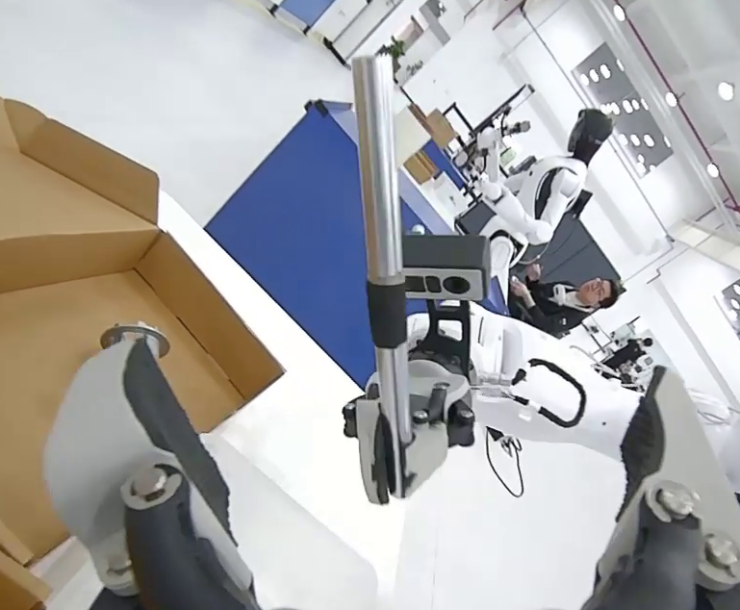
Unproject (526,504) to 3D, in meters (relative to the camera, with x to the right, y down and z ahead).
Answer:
(0.902, 1.151, 2.490)

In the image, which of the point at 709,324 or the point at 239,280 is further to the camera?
the point at 709,324

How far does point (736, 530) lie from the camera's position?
7.1cm

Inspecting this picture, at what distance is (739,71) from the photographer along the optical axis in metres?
5.09

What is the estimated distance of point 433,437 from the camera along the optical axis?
0.28 m

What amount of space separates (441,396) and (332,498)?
323 mm

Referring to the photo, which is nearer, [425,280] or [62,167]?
[425,280]

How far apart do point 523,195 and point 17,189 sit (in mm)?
2030

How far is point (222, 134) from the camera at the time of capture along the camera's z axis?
102.49 inches

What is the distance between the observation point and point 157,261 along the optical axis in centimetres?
55.0

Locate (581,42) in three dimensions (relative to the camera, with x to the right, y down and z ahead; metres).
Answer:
(2.976, -3.718, 6.486)

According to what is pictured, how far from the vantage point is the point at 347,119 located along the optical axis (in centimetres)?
105.6

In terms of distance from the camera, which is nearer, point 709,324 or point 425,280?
point 425,280

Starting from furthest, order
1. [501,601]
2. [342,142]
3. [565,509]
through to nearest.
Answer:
1. [565,509]
2. [501,601]
3. [342,142]

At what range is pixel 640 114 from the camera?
6429 millimetres

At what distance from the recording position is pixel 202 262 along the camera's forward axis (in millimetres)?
675

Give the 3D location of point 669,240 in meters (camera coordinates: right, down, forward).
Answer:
(4.391, -0.987, 6.427)

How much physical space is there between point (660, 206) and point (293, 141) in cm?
728.7

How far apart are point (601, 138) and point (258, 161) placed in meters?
1.82

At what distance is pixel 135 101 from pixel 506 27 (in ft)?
20.11

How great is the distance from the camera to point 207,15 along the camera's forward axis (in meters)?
3.80

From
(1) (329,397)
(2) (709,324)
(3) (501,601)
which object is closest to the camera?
(1) (329,397)

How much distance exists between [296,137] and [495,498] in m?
2.04
